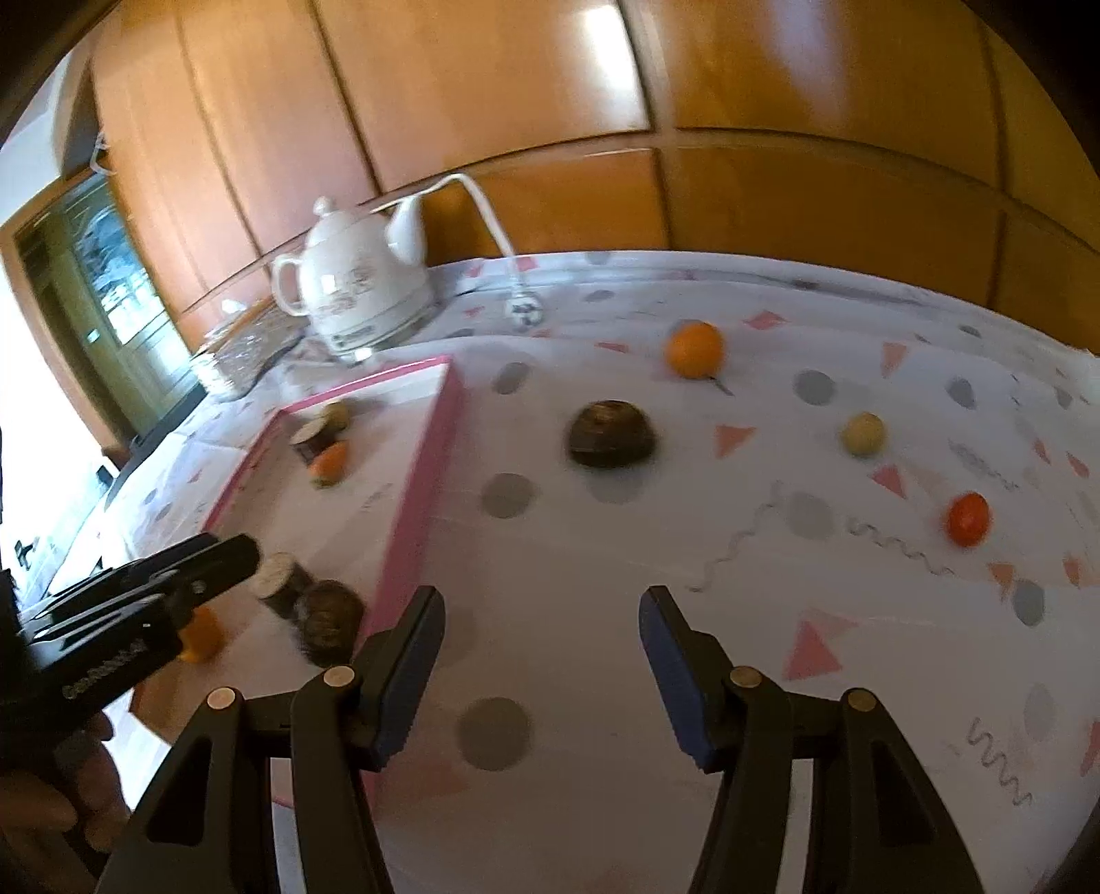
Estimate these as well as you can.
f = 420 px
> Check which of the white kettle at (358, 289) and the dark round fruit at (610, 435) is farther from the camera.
The white kettle
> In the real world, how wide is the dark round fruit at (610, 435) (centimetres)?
About 4.8 centimetres
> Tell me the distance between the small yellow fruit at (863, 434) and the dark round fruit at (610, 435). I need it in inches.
About 5.8 inches
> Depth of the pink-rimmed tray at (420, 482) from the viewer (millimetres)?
About 219 millimetres
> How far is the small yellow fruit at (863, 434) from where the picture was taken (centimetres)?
About 18.5 centimetres
